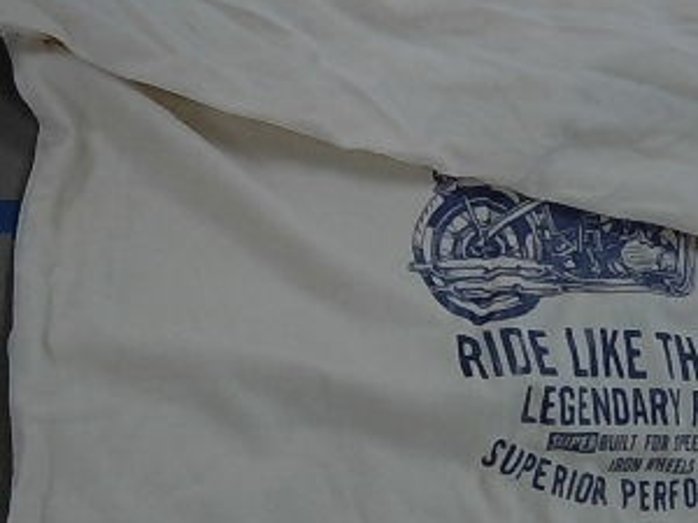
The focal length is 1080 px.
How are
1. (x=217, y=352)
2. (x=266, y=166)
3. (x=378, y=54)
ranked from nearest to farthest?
(x=217, y=352) → (x=266, y=166) → (x=378, y=54)

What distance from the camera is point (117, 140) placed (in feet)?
1.07

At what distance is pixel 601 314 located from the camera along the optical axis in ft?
1.24

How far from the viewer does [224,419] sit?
31.9cm

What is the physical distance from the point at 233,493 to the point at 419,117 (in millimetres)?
140

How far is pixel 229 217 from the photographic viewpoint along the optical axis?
335 millimetres

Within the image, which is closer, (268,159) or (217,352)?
(217,352)

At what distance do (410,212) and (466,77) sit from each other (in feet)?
0.18

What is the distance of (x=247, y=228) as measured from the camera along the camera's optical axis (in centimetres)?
33.6

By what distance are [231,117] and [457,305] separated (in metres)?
0.10

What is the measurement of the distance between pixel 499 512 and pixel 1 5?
0.717ft

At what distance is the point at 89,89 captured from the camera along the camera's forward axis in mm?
327

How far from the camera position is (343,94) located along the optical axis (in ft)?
1.18

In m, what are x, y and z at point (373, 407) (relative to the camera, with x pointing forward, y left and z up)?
(0.336, -0.008, -0.046)

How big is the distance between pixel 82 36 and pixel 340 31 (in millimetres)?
87

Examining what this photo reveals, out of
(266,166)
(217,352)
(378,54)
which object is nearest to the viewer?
(217,352)

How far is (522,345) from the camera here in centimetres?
36.1

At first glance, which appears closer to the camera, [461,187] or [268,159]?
[268,159]

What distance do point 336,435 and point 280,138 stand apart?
9.7cm

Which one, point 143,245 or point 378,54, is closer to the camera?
point 143,245

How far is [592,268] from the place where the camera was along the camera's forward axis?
38.4cm

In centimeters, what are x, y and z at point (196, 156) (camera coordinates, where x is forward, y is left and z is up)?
(33.5, 4.7, 3.3)

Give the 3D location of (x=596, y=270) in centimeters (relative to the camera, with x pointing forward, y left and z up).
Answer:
(38.5, -8.7, -0.3)
